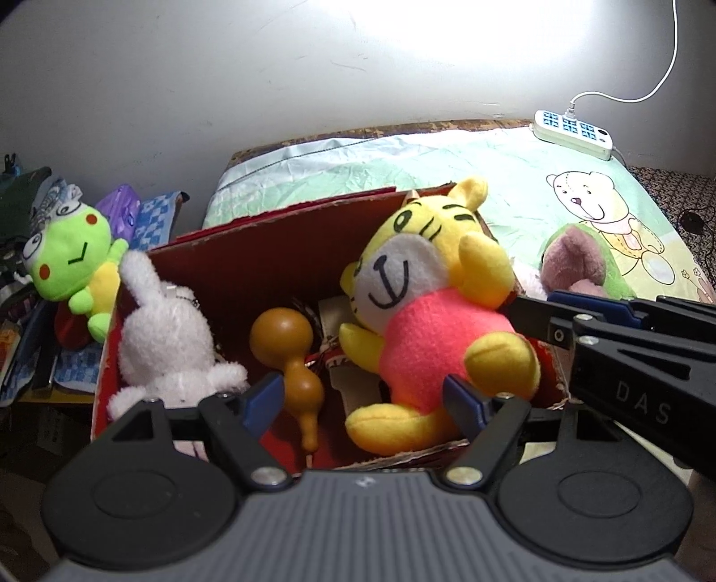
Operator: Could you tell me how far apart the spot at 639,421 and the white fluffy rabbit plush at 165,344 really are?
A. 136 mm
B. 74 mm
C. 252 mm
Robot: C.
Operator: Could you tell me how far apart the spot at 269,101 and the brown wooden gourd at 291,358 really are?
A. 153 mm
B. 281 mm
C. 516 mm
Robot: C.
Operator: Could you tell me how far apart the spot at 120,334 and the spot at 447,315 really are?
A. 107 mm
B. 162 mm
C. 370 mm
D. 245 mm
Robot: D.
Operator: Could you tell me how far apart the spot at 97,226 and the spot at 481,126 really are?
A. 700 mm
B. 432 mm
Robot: A.
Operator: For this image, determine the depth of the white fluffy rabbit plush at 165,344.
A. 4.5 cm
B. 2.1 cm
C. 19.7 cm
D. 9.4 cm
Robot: C.
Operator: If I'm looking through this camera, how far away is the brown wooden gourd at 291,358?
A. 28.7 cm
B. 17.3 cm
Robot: A.
